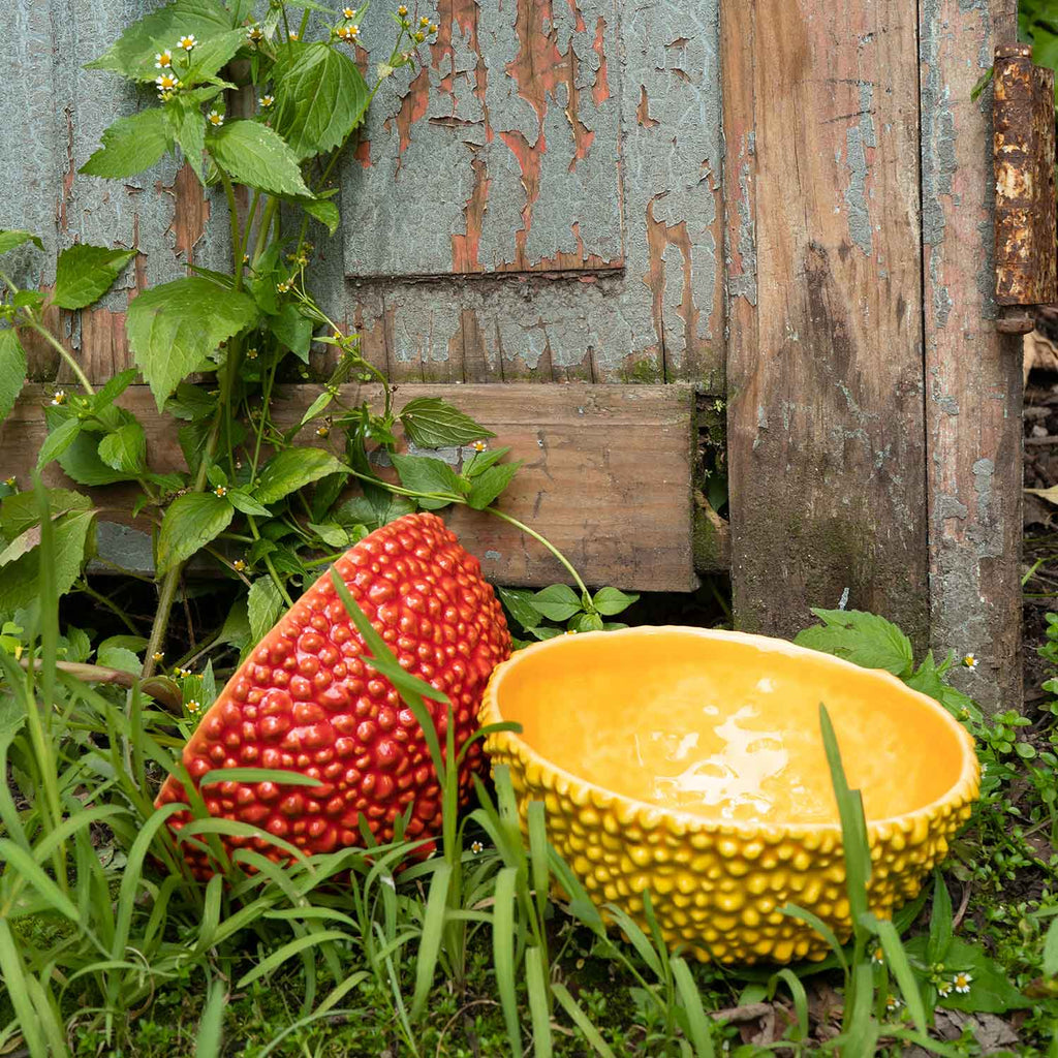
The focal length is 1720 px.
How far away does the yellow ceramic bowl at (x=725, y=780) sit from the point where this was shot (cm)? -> About 76.8 cm.
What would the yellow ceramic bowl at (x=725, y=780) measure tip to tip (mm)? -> About 210 mm.
